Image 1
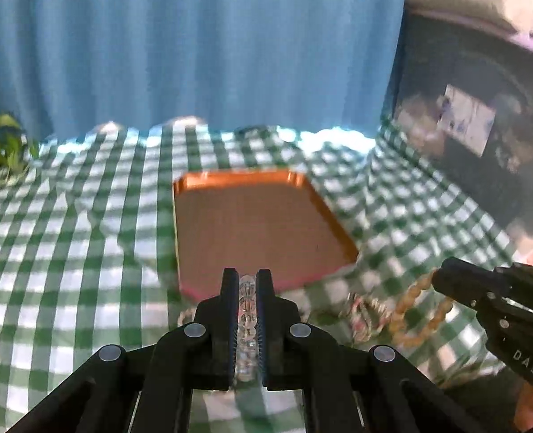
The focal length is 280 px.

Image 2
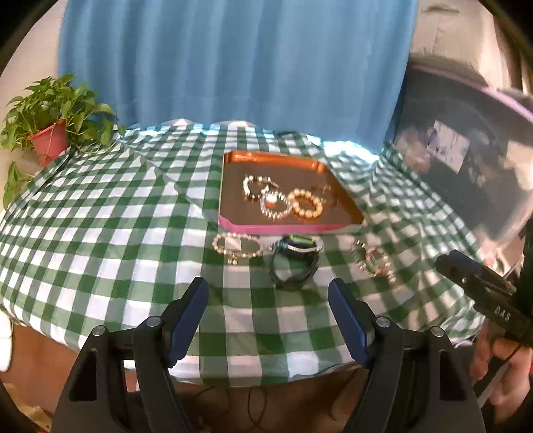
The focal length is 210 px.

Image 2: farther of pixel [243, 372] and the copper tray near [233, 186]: The copper tray near [233, 186].
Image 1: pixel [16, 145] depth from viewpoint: 41cm.
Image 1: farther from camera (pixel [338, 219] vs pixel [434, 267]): Pixel [338, 219].
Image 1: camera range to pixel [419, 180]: 61cm.
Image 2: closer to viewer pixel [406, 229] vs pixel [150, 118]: Pixel [406, 229].
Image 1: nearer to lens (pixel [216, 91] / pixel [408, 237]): Pixel [408, 237].
